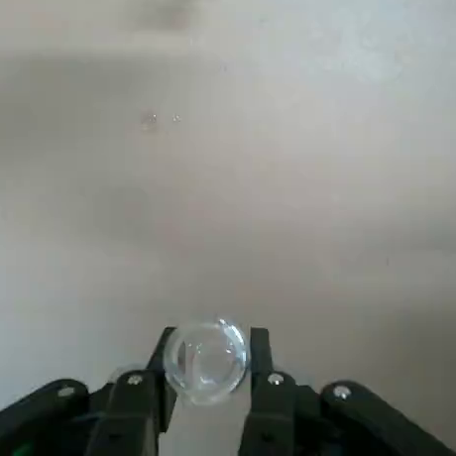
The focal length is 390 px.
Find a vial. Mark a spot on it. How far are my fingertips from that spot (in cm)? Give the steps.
Where the fingertips would meet: pixel (217, 348), depth ≈ 15.6 cm
Vial: pixel (206, 356), depth ≈ 13.6 cm
Ahead = object depth − fingertip depth = 13.6 − 15.6 = -2.0 cm
Right of the fingertips ≈ -0.3 cm
Down from the fingertips ≈ -0.4 cm
Distance = √(ahead² + right² + down²) = √((-2.0)² + (-0.3)² + (-0.4)²) = 2.1 cm
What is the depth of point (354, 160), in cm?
31.8
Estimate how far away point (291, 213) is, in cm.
31.1
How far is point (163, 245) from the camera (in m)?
0.307
